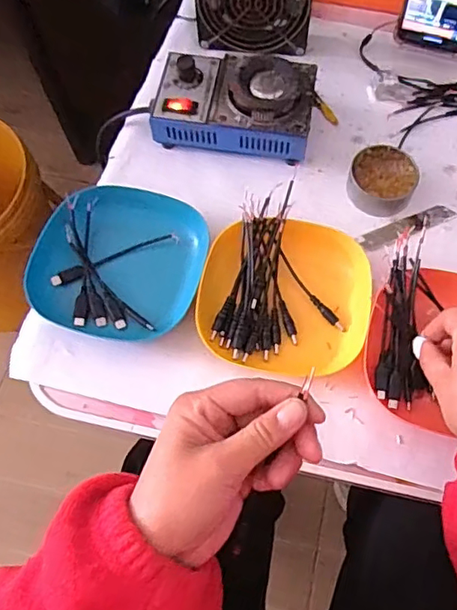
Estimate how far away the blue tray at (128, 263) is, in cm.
46.9
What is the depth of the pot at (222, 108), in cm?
53.2
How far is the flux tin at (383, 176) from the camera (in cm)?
51.9
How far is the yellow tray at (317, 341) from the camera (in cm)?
46.0
